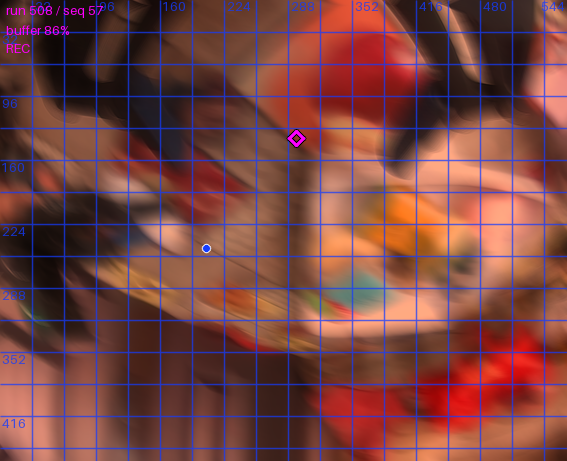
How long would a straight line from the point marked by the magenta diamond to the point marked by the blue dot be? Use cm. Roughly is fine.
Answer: 18 cm
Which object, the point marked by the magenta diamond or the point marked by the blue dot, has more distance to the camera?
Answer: the point marked by the blue dot
